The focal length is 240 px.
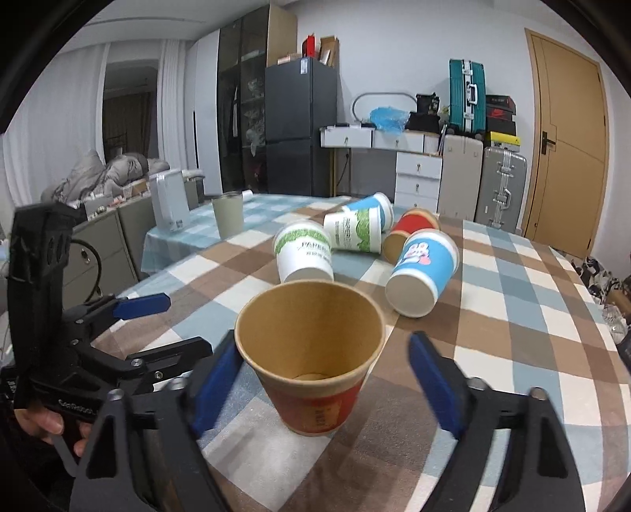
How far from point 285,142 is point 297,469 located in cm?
275.2

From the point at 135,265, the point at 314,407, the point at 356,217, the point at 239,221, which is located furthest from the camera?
the point at 135,265

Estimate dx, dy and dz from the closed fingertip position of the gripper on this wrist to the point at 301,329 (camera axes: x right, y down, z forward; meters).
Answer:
(-0.016, 0.002, 0.025)

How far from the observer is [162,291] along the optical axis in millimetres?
291

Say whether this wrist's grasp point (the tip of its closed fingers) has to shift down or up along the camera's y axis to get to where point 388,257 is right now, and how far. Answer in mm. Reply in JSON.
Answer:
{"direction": "up", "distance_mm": 56}

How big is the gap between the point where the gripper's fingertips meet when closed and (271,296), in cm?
3.9

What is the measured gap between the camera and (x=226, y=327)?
9.33 inches

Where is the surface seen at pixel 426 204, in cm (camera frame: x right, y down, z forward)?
(103.4, -67.3, 225.0)

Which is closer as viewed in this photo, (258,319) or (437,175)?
(258,319)

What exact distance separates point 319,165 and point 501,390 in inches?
106.21

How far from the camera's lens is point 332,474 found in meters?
0.112

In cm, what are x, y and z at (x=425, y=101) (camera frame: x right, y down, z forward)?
(102.7, -172.0, 185.4)

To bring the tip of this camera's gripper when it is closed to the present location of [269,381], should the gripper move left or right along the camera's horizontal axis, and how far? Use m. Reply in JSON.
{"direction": "left", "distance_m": 0.024}

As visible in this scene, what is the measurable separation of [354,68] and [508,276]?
3050 millimetres

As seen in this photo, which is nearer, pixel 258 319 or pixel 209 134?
pixel 258 319

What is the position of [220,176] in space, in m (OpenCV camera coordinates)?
(-1.404, -1.272, 2.867)

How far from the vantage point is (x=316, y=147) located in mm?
2365

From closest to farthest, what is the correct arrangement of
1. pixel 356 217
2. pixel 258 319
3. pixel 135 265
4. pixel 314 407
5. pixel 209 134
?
pixel 314 407
pixel 258 319
pixel 356 217
pixel 135 265
pixel 209 134

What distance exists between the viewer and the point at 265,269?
0.346 m

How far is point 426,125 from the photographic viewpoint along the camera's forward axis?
1.993 m

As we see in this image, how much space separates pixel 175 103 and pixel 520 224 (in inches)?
192.35

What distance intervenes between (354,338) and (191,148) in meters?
3.738

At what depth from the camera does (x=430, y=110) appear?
1891 millimetres

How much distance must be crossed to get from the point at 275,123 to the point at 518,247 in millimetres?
2626

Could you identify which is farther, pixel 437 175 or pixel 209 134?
pixel 209 134

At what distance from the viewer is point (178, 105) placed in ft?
7.798

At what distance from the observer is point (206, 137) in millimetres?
2645
